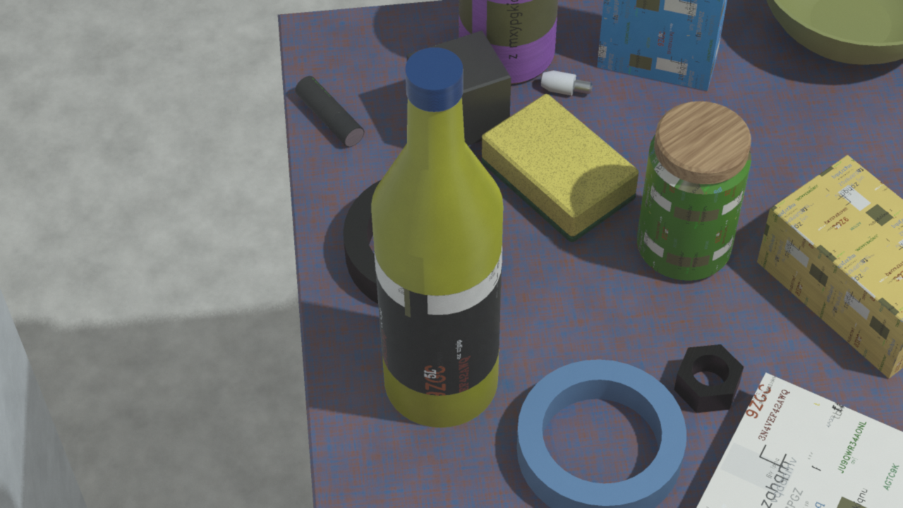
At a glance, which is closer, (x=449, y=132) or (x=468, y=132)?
(x=449, y=132)

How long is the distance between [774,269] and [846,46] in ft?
0.61

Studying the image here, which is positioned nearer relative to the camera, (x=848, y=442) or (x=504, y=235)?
(x=848, y=442)

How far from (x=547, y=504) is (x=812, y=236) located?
251 mm

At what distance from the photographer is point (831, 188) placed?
1.10m

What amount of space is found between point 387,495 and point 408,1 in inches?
62.70

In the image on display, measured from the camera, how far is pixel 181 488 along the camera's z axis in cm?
202.7

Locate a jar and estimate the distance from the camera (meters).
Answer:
(693, 190), 1.050 meters

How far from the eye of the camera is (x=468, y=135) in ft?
3.93

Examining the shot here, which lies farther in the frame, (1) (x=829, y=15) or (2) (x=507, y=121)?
(1) (x=829, y=15)

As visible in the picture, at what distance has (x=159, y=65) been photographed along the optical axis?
8.049 ft

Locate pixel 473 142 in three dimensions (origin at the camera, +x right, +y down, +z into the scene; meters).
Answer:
(0.016, -0.082, 1.206)

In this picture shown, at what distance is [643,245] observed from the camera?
1129 mm

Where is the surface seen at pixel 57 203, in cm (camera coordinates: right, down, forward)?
(-55.5, -7.1, 229.7)

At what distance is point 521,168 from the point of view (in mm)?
1154

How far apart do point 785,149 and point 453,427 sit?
0.34 meters

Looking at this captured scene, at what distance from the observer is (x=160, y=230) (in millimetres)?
2268

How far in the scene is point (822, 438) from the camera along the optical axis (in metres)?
1.03
